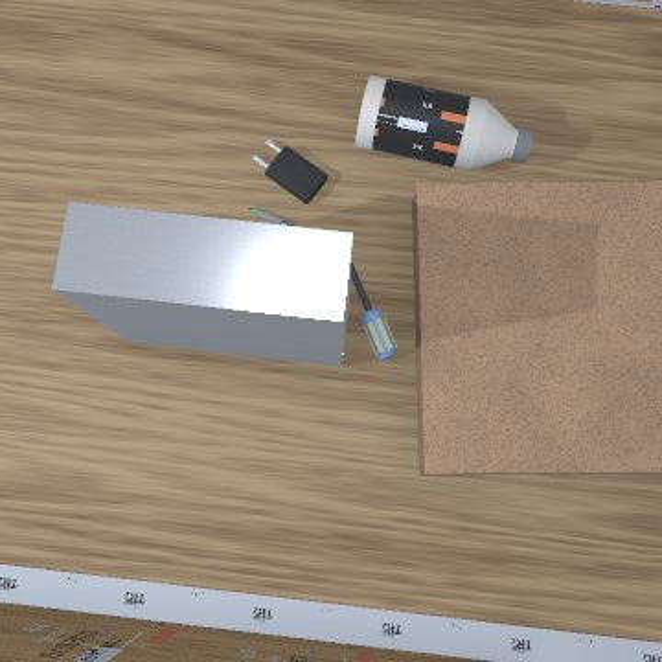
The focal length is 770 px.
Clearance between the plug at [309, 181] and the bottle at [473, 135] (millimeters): 36 millimeters
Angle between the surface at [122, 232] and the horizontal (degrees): 0 degrees
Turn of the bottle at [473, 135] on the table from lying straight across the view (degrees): 14 degrees
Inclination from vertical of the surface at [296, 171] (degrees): 89 degrees
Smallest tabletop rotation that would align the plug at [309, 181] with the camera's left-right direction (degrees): 37 degrees
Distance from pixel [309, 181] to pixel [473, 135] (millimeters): 149 millimeters
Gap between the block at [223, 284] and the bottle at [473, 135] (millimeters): 133 millimeters
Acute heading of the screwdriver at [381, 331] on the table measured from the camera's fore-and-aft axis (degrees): 19 degrees
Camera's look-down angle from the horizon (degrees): 78 degrees
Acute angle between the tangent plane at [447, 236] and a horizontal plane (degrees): 0 degrees
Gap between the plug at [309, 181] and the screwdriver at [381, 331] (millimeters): 63 millimeters
